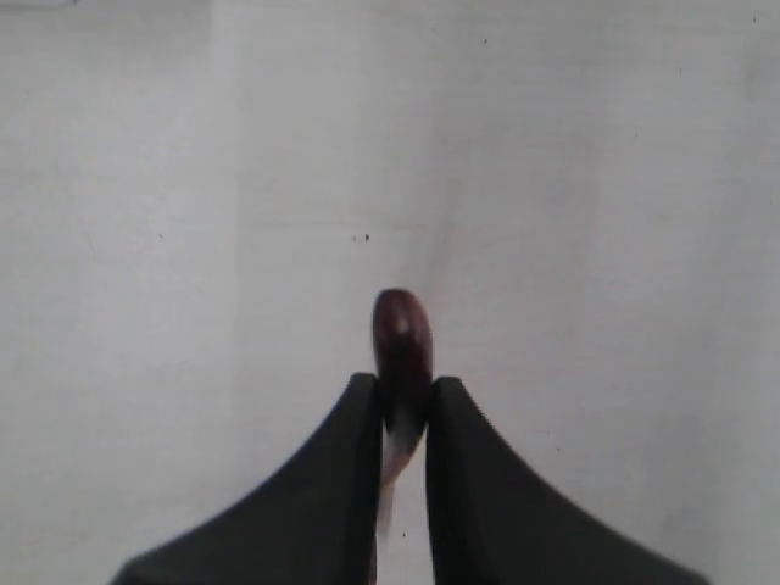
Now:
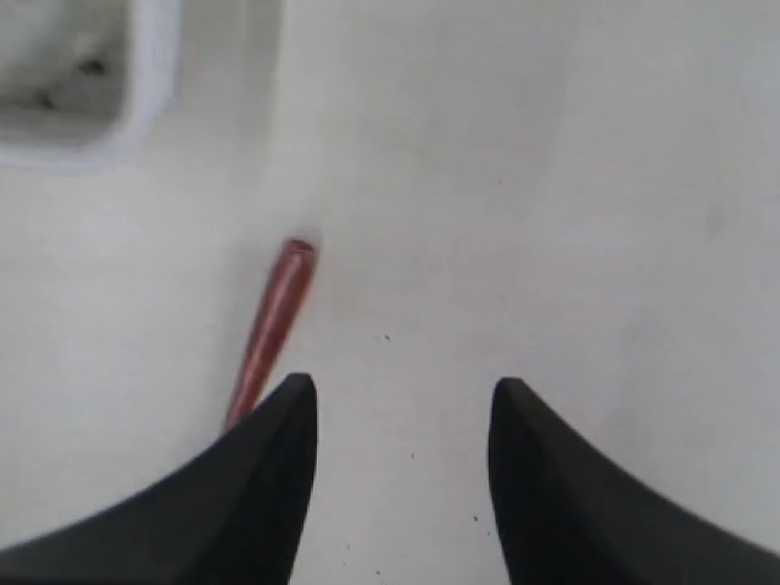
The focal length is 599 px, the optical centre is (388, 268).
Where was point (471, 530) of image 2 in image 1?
hidden
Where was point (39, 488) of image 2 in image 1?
[21, 429]
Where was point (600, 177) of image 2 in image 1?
[608, 50]
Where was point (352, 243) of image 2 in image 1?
[329, 143]
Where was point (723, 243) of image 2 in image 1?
[761, 121]
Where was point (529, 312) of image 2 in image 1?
[537, 215]
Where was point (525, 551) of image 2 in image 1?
on the gripper
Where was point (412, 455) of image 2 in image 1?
hidden
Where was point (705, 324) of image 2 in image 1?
[746, 220]
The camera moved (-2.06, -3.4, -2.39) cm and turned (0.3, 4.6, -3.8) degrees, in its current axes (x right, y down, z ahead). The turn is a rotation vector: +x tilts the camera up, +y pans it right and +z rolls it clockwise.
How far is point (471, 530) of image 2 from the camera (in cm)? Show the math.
In image 1: hidden, so can't triangulate
Estimated depth: about 27.5 cm
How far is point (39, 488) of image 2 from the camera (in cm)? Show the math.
In image 1: (21, 429)
Lens distortion: small
Corrected for the turn = (21, 429) rotated by (-0.3, -4.6, 3.8) degrees = (-60, 414)
Disparity in x = -60 - 39 = -99 px
Pixels from centre = -60 - 388 = -448 px
Depth = (focal length * move right - pixels from centre * move ahead) / disparity = (599 * (-2.06) - (-448) * (-2.39)) / (-99) = (-1233.94 - 1070.72) / (-99) = -2304.66 / (-99) = 23.3 cm
